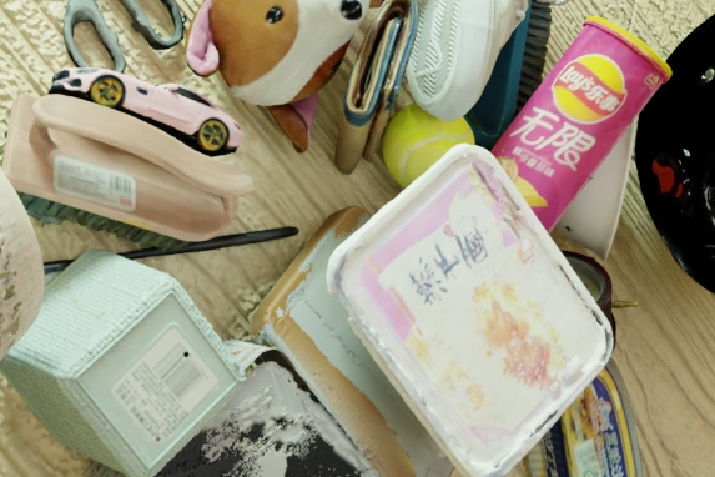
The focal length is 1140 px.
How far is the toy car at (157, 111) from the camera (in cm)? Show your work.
Edges: (56, 72), (240, 144)
Physical size parallel to the image plane ≈ 12.0 cm
Size in the image = √((240 - 56)² + (144 - 72)²) = 198 px
Distance = focal length · physical size / size in the image = 1140 · 12.0 / 198 = 69.1 cm
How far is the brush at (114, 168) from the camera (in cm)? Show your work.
Edges: (9, 121), (247, 193)
Physical size parallel to the image plane ≈ 14.5 cm
Size in the image = √((247 - 9)² + (193 - 121)²) = 249 px
Distance = focal length · physical size / size in the image = 1140 · 14.5 / 249 = 66.4 cm
